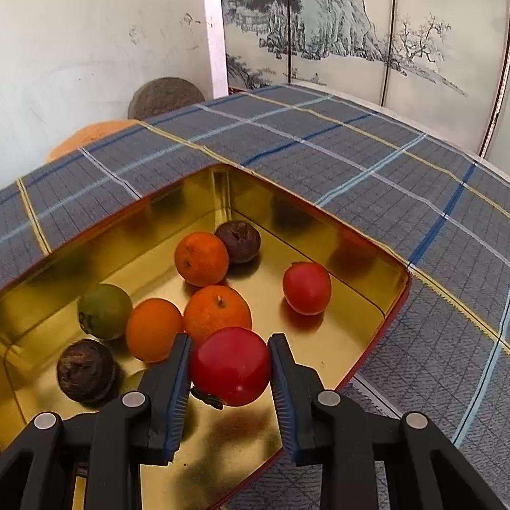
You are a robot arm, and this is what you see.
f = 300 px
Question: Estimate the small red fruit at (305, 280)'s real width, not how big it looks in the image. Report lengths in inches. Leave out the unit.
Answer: 1.2

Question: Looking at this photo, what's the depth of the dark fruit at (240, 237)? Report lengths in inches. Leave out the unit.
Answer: 8.5

